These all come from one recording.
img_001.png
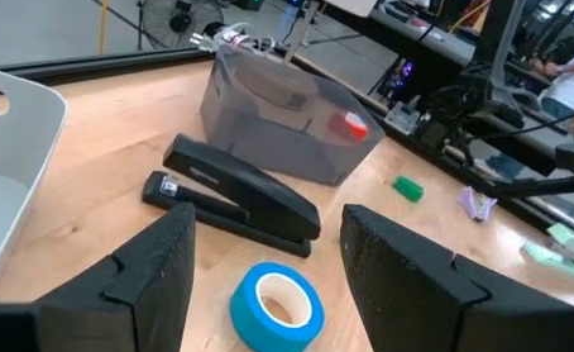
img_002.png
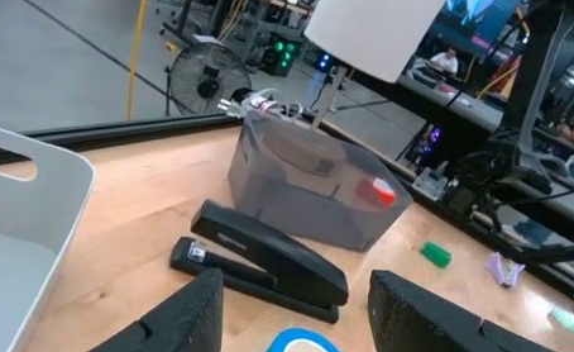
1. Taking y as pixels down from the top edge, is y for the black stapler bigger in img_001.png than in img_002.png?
no
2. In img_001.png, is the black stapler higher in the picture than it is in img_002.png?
yes
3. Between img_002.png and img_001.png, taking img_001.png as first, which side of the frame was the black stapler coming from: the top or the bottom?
the top
